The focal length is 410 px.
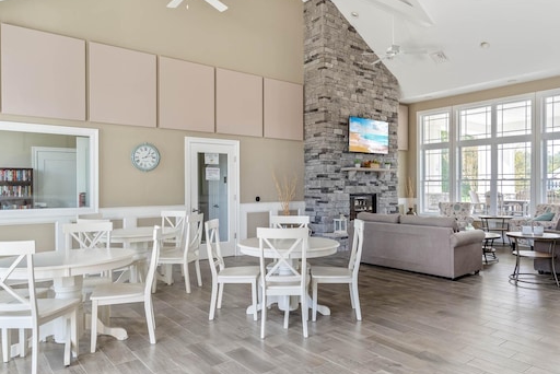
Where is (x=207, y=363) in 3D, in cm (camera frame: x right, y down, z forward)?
(-54, 132, 307)

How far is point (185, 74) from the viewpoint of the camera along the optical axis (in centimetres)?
702

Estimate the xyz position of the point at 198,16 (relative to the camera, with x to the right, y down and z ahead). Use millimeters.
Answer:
(-1378, -2896, 7210)

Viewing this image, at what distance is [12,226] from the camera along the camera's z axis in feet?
18.6

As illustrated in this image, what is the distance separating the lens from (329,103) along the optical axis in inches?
325

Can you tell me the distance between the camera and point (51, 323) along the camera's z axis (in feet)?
11.3

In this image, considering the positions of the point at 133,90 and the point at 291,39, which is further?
the point at 291,39

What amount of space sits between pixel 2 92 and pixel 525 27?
8109 mm

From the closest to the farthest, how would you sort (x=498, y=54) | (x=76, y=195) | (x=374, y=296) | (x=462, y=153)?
(x=374, y=296) < (x=76, y=195) < (x=498, y=54) < (x=462, y=153)

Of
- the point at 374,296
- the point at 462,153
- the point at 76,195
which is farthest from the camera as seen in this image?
the point at 462,153

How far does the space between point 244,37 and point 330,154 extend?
2.74 meters

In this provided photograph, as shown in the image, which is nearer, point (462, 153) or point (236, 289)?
point (236, 289)

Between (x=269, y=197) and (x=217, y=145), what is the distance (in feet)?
4.84

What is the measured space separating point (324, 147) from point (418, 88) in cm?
324

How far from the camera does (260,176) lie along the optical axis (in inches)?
315

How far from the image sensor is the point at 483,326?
371 centimetres

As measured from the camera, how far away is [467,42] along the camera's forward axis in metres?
7.79

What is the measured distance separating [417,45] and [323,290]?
582cm

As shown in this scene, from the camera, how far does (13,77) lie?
5626 mm

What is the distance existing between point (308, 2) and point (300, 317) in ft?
22.4

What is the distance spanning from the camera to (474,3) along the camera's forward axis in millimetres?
6879

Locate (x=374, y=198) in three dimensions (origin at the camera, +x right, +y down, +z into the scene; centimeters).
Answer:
(213, 26, 910)

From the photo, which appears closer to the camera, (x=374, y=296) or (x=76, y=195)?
(x=374, y=296)
